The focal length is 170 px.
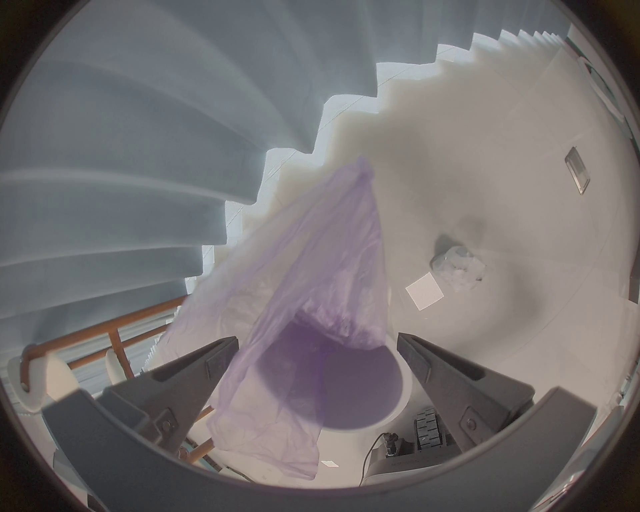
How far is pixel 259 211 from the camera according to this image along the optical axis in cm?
48.3

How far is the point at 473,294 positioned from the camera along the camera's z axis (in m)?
0.303

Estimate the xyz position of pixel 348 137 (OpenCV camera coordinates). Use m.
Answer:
(0.073, -0.296, 0.371)

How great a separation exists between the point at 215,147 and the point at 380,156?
1.163ft

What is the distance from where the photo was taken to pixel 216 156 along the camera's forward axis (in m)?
0.281

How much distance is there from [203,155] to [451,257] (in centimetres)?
50.3

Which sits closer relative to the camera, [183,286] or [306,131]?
[306,131]

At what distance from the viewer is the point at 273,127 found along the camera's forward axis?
0.280 meters

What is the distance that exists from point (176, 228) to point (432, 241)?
596 millimetres

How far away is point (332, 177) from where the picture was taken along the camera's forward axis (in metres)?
0.396

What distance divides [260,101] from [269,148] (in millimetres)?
211

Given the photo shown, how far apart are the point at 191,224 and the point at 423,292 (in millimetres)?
594

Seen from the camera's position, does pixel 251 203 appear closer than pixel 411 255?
No

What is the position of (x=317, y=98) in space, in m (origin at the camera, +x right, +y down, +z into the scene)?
(-0.003, -0.363, 0.307)

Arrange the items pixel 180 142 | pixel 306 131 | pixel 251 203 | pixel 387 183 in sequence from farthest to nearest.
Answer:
pixel 251 203, pixel 387 183, pixel 306 131, pixel 180 142

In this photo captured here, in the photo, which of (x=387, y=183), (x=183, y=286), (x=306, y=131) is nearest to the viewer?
(x=306, y=131)

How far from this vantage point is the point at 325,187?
1.337 feet

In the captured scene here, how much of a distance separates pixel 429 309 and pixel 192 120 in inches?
24.03

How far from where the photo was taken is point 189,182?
0.814 feet

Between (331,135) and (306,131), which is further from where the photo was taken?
(331,135)

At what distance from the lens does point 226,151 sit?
0.298 m

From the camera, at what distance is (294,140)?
0.322m

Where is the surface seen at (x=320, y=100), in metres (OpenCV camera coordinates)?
(0.003, -0.367, 0.318)
